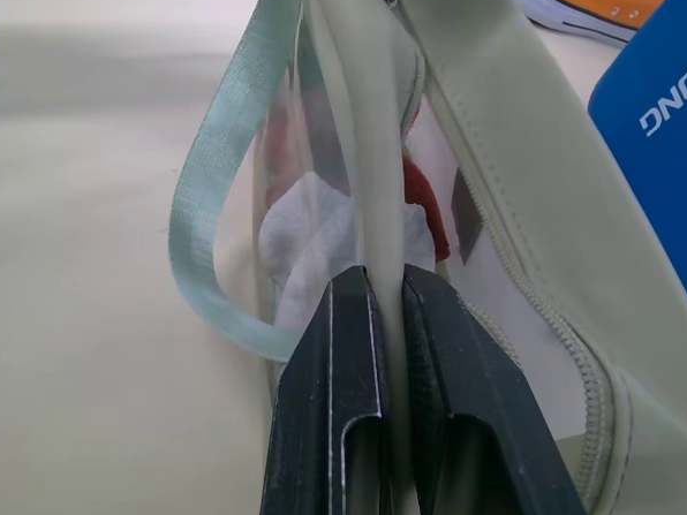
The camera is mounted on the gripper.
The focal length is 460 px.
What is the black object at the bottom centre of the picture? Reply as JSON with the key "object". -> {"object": "gripper"}
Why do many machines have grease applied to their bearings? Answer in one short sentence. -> Grease reduces friction and wear between the moving parts.
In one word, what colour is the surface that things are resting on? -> White
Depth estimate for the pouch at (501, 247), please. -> 0.103m.
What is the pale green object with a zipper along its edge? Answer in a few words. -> An open zippered pouch
